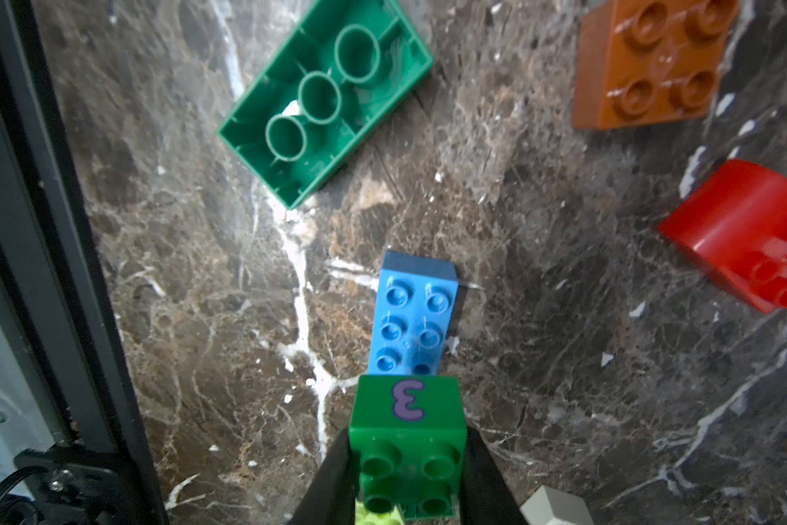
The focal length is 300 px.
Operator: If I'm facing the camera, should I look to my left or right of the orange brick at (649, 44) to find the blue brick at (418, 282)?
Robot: Right
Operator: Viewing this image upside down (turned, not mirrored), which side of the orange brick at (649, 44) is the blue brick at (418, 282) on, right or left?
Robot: Right
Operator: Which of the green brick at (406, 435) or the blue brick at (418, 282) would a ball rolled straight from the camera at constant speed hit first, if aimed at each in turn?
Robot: The green brick
